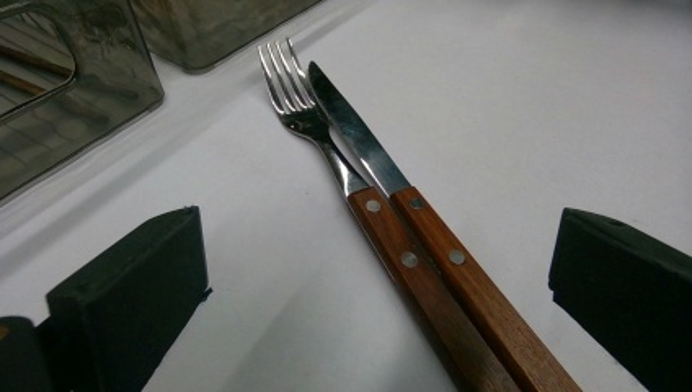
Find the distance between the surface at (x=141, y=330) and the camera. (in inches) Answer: 2.5 in.
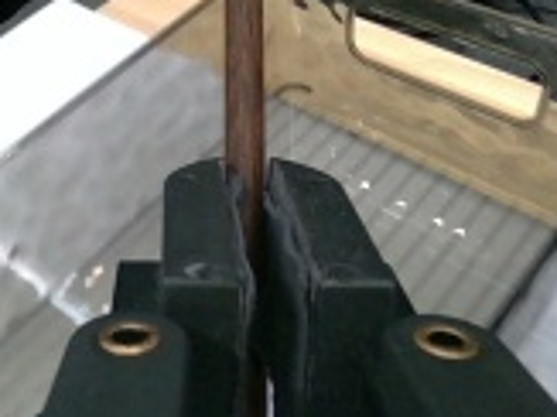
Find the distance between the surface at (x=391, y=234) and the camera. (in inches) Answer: 11.9 in.
